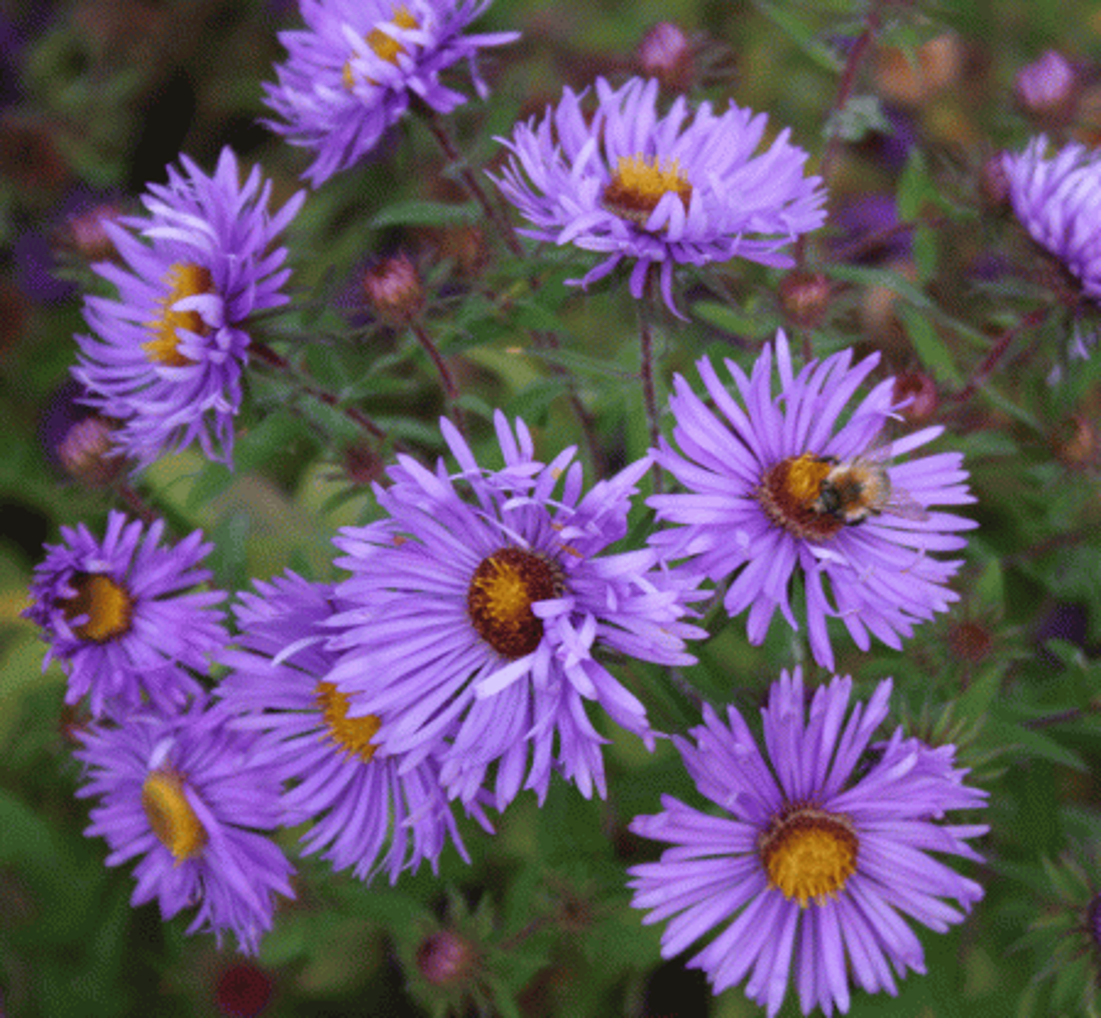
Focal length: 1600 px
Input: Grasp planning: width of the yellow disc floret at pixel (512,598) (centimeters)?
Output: Maybe 1.1 cm.
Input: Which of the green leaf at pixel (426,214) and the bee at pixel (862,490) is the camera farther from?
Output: That would be the green leaf.
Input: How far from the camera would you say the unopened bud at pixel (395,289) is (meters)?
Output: It's roughly 0.194 m from the lens.
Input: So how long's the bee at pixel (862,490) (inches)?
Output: 0.5 in.
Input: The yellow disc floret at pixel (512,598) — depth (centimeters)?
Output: It's roughly 17.2 cm from the lens.
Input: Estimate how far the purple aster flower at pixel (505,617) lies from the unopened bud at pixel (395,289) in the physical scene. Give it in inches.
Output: Straight line: 1.8 in.
